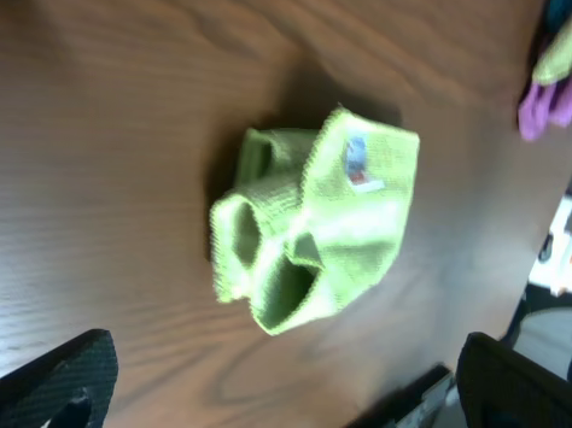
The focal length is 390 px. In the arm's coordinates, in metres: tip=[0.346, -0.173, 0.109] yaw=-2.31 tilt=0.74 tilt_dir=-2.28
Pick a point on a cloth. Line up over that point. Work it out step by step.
Cloth: pixel (308, 218)
Going straight down, the gripper lands at: (99, 200)
Error right in the picture ≈ 0.081 m
Error up in the picture ≈ -0.017 m
Picture right, in the arm's axes = (cos(yaw), sin(yaw)) = (cos(-2.31), sin(-2.31)) = (-0.674, -0.739)
Picture up, in the arm's axes = (-sin(yaw), cos(yaw)) = (0.739, -0.674)
Move = error right · picture right + error up · picture up = 0.081 · (-0.674, -0.739) + (-0.017) · (0.739, -0.674) = (-0.067, -0.048) m
Goal = tip + move = (0.346, -0.173) + (-0.067, -0.048) = (0.279, -0.221) m
Length of the move = √((-0.067)² + (-0.048)²) = 0.082 m
Lined up already (within 0.02 m)? 0.082 ≥ 0.02, so no
